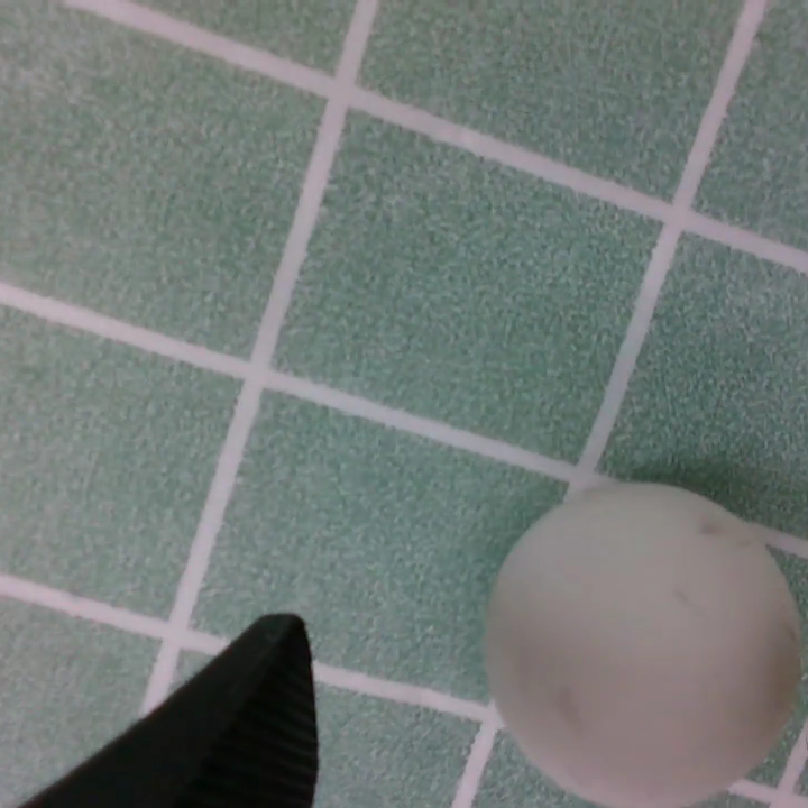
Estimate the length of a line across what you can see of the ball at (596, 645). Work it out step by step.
Real span ≈ 3.9 cm
Endpoints: (485, 645), (799, 645)
Span in the image = 799 − 485 = 314 px
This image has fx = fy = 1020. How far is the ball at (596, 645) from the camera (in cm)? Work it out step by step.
Depth = focal length × real span ÷ span in the image = 1020 × 3.9 ÷ 314 = 12.7 cm
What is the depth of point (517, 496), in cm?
14.9
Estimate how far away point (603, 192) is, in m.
0.141
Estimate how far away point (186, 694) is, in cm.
9.6
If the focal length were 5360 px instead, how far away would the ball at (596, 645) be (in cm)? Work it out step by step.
Depth = focal length × real span ÷ span in the image = 5360 × 3.9 ÷ 314 = 66.6 cm
